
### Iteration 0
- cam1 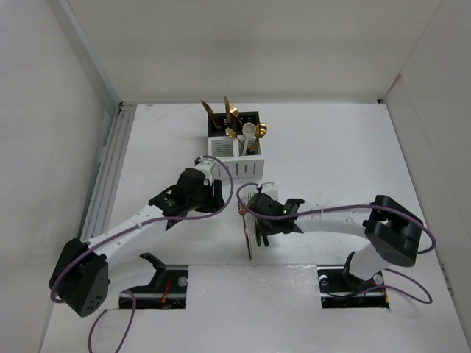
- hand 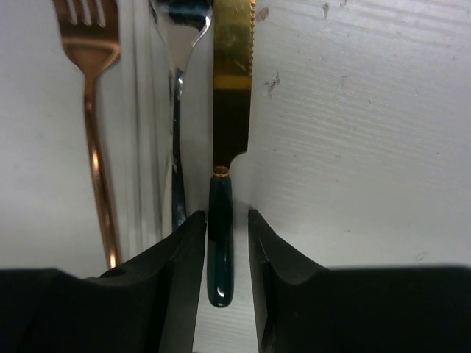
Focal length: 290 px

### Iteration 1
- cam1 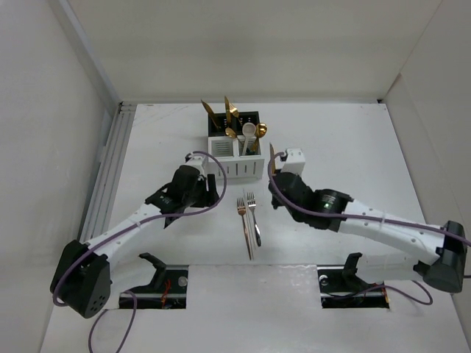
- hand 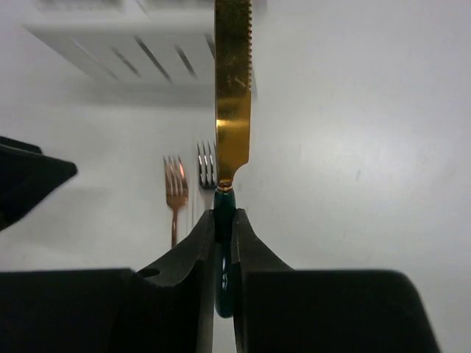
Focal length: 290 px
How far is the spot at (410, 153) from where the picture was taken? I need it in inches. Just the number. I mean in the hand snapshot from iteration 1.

11.7

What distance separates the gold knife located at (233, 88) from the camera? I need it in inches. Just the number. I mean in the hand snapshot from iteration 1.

4.4


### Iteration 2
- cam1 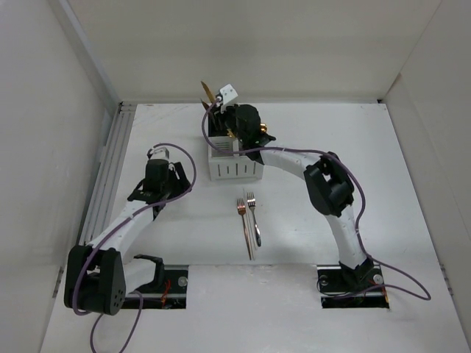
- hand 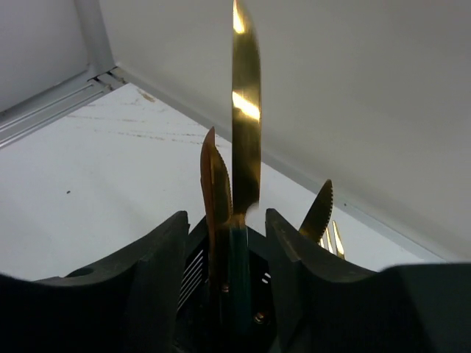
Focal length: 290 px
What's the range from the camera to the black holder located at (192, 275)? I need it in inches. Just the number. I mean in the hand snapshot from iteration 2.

9.0

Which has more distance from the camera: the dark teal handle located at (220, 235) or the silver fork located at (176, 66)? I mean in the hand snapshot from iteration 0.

dark teal handle

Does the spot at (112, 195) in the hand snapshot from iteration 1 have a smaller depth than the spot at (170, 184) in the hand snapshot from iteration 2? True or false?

true

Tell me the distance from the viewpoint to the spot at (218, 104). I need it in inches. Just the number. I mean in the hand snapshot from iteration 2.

18.7

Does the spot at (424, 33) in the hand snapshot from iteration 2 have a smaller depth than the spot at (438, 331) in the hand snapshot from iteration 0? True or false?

false

